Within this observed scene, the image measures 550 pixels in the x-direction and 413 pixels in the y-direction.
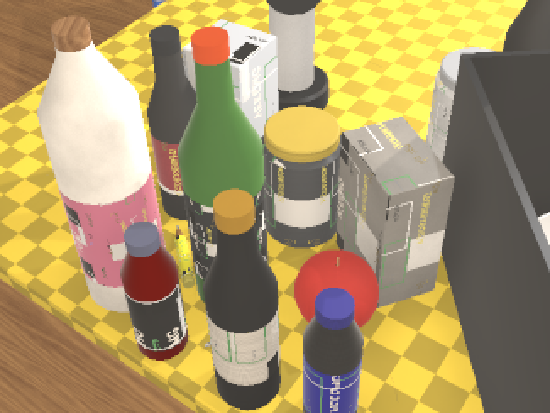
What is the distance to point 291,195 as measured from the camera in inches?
29.30

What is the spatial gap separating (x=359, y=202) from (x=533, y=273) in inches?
8.42

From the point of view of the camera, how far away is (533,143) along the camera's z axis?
0.747 meters

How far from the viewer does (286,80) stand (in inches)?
37.08

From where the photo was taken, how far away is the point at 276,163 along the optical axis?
2.379 ft

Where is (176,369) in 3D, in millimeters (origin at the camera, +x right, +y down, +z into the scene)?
(-94, 154, 699)

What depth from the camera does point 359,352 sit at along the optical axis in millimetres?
587

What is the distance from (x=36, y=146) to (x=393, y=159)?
50.3cm

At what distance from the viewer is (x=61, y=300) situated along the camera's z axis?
2.492 ft

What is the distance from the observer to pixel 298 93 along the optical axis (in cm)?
94.9

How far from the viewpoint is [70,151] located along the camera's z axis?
0.596 m

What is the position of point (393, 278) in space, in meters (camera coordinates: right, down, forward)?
(0.114, 0.069, 0.722)

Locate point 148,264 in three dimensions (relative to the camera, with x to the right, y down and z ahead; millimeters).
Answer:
(-109, 50, 624)

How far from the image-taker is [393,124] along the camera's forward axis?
0.706 metres

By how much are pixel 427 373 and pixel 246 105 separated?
0.319 m
